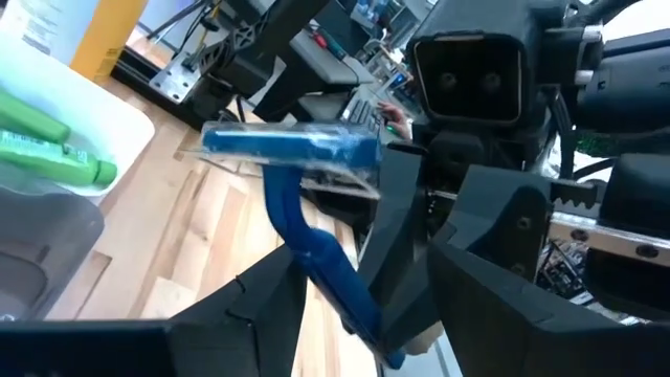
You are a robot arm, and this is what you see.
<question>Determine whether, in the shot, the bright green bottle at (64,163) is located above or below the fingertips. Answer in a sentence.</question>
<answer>The bright green bottle at (64,163) appears above the fingertips in the shot.</answer>
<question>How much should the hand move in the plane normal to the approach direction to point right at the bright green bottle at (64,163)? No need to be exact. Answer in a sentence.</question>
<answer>Aligning the claw with the bright green bottle at (64,163) in the gripper frame takes 27cm left and 3cm down.</answer>
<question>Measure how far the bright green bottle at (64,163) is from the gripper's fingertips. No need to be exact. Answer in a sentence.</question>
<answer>The distance from the fingertips to the bright green bottle at (64,163) is 34cm.</answer>
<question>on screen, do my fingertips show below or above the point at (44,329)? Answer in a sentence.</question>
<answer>In the image, the fingertips are above the point at (44,329).</answer>
